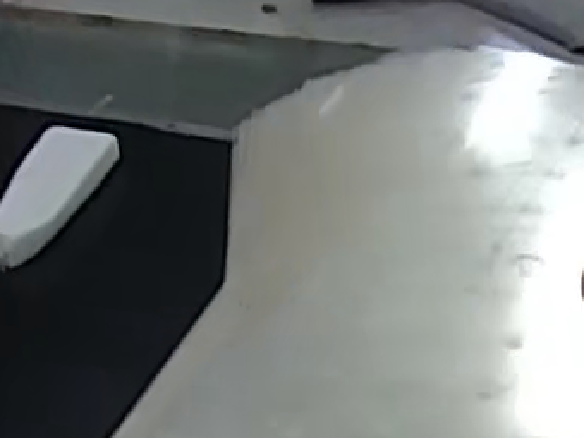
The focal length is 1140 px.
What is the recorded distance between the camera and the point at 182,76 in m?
0.402

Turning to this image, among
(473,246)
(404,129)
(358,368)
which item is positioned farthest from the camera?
(404,129)

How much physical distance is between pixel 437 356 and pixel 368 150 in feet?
0.301

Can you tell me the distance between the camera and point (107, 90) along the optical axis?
1.296ft

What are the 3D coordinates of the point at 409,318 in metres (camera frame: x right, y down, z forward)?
(0.029, 0.025, 0.285)

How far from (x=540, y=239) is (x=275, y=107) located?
108 mm

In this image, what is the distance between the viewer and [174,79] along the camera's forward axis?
40.0 centimetres

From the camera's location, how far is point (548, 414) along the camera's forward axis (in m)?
0.256

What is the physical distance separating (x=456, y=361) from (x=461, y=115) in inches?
4.39

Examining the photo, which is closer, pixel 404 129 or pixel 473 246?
pixel 473 246

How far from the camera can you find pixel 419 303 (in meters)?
0.289

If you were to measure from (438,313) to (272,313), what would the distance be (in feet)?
0.136

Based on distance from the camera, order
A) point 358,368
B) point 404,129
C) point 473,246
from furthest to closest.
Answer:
point 404,129, point 473,246, point 358,368

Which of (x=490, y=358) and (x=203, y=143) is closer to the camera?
(x=490, y=358)

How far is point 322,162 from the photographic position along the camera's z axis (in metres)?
0.344

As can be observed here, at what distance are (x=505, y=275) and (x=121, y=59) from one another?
17.9 centimetres

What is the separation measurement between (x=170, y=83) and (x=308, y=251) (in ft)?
0.373

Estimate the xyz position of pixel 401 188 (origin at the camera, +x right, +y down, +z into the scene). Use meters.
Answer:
(0.031, -0.009, 0.330)

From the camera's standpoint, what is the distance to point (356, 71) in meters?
0.390

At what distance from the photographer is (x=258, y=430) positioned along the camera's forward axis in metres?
0.259

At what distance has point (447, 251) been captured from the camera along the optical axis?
1.003 ft

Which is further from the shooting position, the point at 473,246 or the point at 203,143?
the point at 203,143

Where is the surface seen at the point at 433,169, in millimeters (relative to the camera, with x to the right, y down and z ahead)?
(41, -15, 338)
